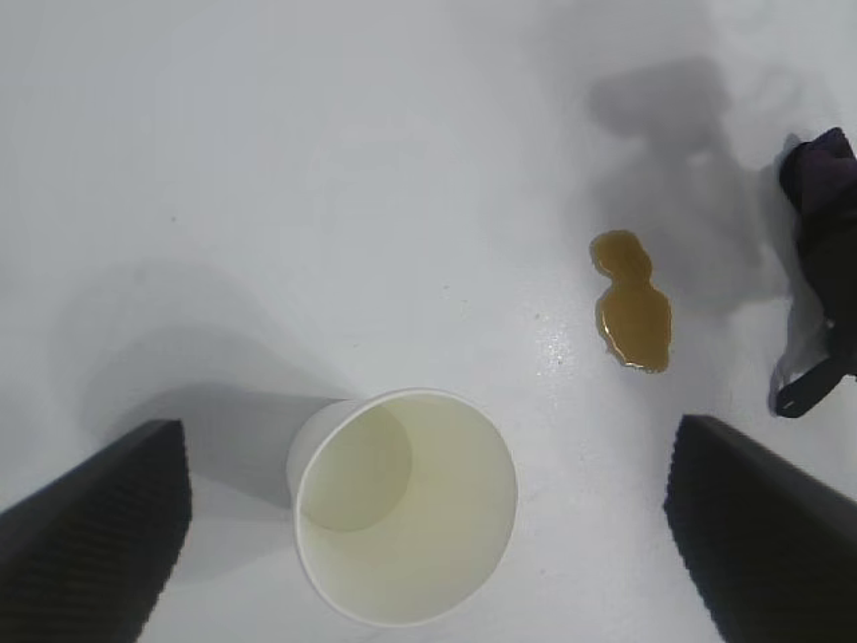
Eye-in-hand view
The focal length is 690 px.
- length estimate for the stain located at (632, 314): 2.5 in
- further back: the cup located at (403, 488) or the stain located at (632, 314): the stain
